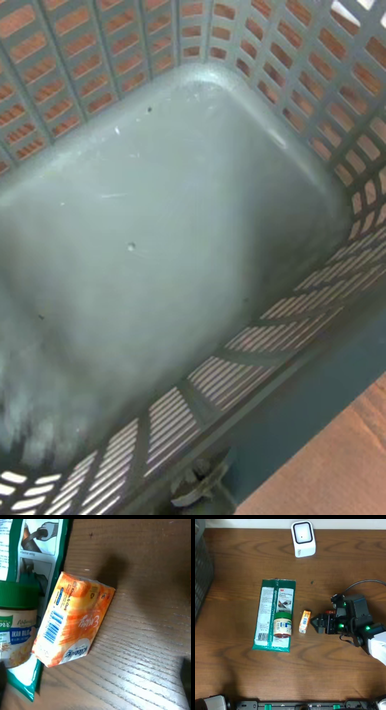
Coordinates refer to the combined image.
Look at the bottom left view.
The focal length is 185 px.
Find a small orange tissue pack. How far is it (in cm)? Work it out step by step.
Position in the image: (72, 619)
Edge pixels: (54, 665), (89, 579)
Apparent span = √((89 - 54)² + (665 - 579)²) = 93 px
Physical span ≈ 7.5 cm
Depth = focal length × physical span / apparent span = 185 × 7.5 / 93 = 14.9 cm
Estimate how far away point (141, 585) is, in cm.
15.8
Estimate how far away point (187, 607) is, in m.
0.14
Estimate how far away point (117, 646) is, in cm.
17.0
